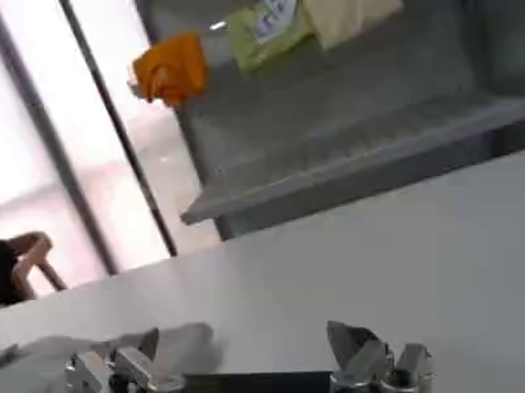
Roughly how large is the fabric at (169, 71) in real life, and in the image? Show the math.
True size ≈ 18.1 cm
Endpoints: (138, 81), (204, 62)
Size in the image = √((204 − 138)² + (81 − 62)²) = 69 px
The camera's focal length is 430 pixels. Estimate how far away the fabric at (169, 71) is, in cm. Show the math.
Distance from the camera = focal length × true size / size in the image = 430 × 18.1 / 69 = 112.8 cm
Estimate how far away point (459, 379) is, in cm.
24.2
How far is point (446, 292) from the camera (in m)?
0.322
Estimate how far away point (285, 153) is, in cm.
141.6
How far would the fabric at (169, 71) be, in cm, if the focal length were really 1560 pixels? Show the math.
Distance from the camera = focal length × true size / size in the image = 1560 × 18.1 / 69 = 409.2 cm
